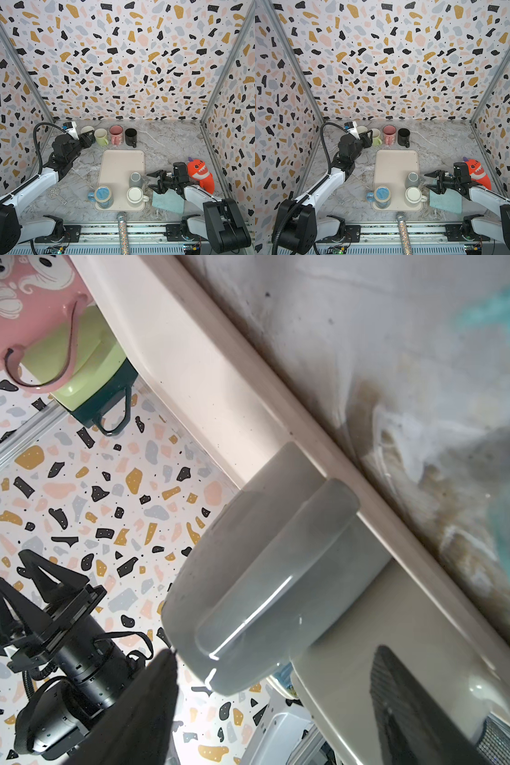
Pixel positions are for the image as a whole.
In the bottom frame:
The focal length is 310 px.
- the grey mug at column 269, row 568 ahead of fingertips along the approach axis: 2.5 cm.
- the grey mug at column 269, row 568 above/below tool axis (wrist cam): Up 1.4 cm.
